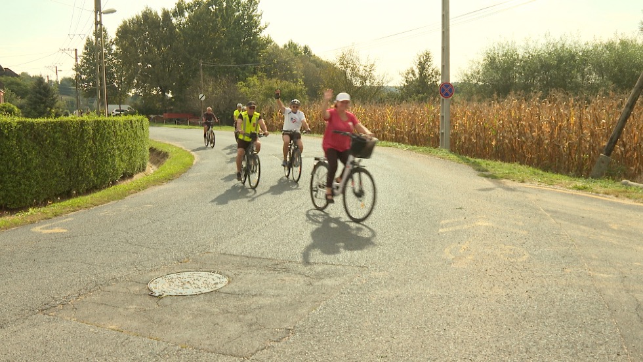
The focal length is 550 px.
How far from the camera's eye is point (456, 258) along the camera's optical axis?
6383 mm

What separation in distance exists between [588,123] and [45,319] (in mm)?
15448

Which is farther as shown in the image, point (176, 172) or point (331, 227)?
point (176, 172)

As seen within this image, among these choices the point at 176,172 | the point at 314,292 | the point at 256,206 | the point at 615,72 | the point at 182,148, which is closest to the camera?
the point at 314,292

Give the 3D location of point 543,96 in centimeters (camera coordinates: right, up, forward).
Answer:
(1680, 643, 4178)

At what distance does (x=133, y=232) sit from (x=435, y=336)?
536 cm

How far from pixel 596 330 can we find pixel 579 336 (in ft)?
0.66

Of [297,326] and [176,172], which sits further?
[176,172]

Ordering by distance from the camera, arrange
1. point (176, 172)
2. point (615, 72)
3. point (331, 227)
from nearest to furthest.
point (331, 227), point (176, 172), point (615, 72)

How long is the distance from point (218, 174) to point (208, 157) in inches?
226

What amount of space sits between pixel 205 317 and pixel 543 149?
15.0m

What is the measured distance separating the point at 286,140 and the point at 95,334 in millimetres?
9088

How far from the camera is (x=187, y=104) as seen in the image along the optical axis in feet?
250

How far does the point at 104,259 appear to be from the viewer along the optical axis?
6.61 meters

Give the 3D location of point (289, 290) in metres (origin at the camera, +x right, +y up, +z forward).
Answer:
(-0.31, -1.05, 5.32)

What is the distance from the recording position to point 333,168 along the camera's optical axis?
880 cm

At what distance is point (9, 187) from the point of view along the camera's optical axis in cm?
1125

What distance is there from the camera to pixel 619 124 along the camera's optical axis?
14.5 metres

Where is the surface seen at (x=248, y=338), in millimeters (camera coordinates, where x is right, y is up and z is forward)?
(-554, -1200, 4219)

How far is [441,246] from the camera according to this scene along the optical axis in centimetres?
692

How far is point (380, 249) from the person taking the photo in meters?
6.79

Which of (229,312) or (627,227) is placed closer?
(229,312)

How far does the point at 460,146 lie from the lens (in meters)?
21.9
